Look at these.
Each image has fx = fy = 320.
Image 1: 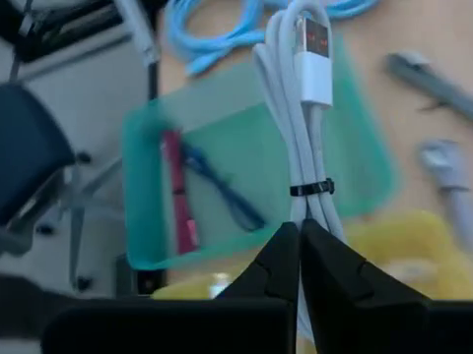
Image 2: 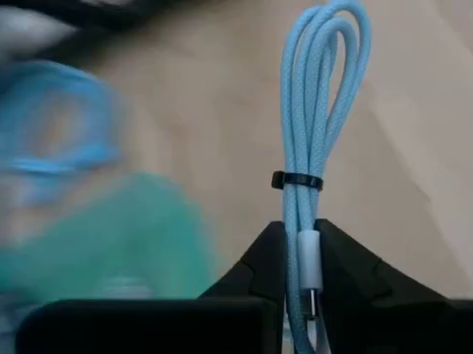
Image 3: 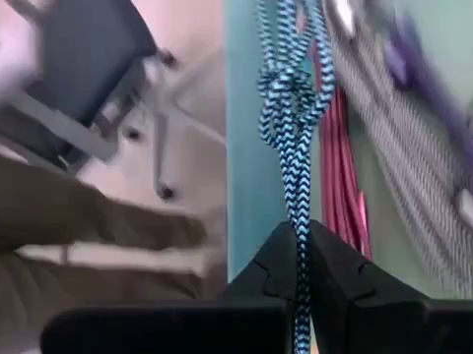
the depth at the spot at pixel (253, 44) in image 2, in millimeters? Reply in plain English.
Maybe 304 mm.
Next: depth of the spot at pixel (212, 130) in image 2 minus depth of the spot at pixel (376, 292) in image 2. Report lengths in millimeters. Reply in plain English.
About 236 mm.
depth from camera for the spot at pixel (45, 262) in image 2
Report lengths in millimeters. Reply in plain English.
The camera is 316 mm from the spot at pixel (45, 262) in image 2.
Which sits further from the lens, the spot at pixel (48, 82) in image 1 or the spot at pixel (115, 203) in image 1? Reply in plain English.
The spot at pixel (48, 82) in image 1 is the more distant one.
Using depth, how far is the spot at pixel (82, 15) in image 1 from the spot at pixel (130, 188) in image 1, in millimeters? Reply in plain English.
~399 mm
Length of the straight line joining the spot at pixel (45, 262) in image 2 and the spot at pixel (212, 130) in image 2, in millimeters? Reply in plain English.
That's roughly 202 mm.
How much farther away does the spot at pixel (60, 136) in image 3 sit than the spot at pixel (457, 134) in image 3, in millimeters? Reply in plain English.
By about 685 mm.
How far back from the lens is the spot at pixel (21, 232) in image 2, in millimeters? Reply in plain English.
It's roughly 338 mm from the lens.
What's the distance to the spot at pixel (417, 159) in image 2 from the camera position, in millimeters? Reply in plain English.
Roughly 220 mm from the viewpoint.
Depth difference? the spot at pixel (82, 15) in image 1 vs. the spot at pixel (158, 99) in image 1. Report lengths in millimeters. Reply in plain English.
by 204 mm
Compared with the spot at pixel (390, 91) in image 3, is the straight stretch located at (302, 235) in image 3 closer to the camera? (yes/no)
yes
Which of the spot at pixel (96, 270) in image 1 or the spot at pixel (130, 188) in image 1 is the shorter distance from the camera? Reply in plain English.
The spot at pixel (130, 188) in image 1, it seems.
